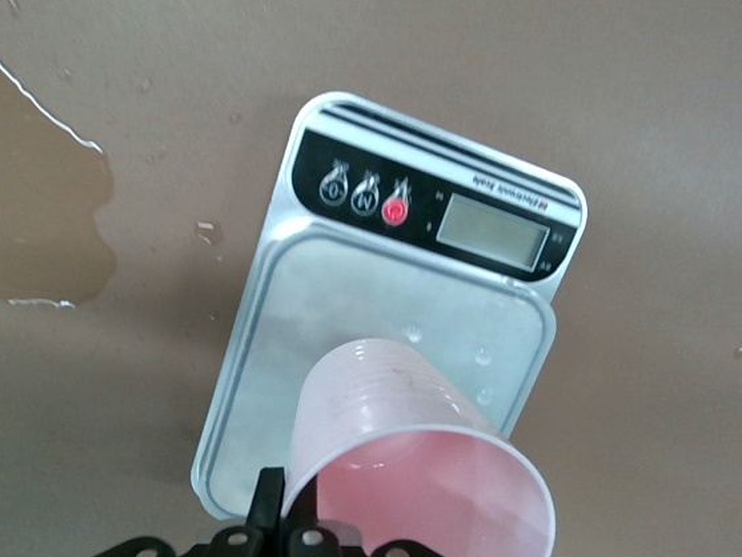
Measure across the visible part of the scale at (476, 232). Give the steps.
True size ≈ 14.7 cm
Edges: (242, 293), (535, 379)
Apparent size = sqrt((535 - 242)^2 + (379 - 293)^2) = 305 px
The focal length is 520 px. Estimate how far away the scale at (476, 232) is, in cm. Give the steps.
Depth = focal length * true size / apparent size = 520 * 14.7 / 305 = 25.1 cm
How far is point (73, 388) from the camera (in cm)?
24.7
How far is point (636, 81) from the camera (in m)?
0.25
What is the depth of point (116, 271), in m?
0.23
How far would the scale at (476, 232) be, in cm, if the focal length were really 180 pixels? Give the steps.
Depth = focal length * true size / apparent size = 180 * 14.7 / 305 = 8.7 cm
